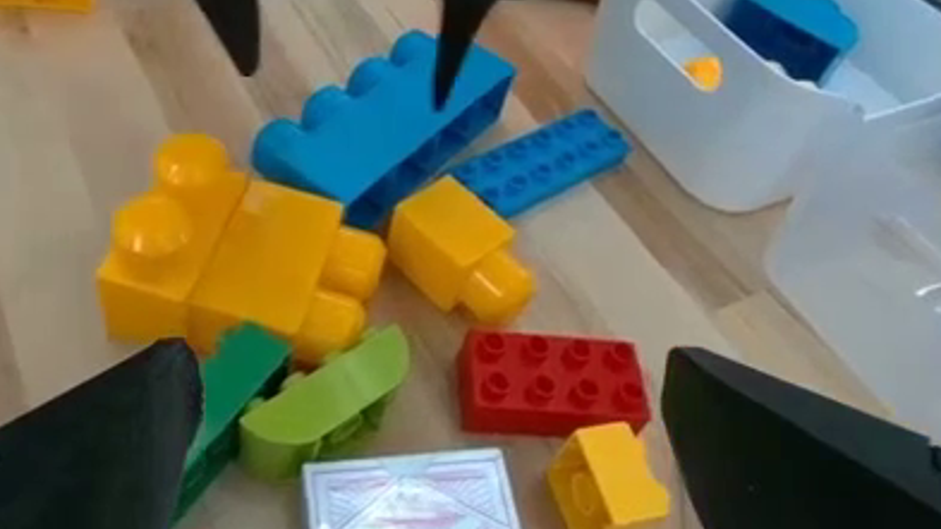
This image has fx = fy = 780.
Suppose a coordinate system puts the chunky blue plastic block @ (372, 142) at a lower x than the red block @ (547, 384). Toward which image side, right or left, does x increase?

right

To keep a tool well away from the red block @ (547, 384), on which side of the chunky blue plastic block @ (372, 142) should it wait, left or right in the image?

left

